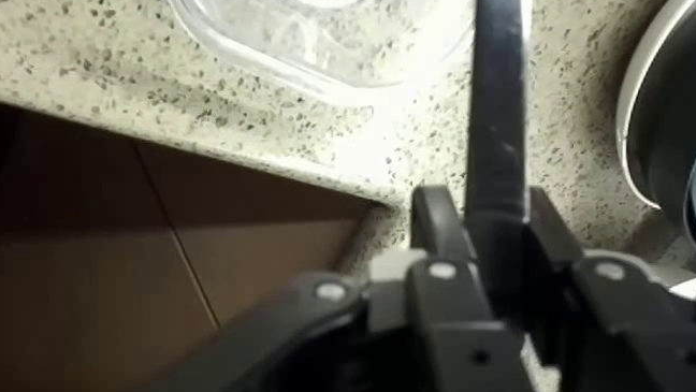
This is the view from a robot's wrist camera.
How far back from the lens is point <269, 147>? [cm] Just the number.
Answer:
35.6
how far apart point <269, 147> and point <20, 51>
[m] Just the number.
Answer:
0.115
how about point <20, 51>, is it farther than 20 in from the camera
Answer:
no
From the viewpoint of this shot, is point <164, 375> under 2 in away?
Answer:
no
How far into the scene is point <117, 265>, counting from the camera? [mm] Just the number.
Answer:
749
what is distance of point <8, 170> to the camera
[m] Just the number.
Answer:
1.108
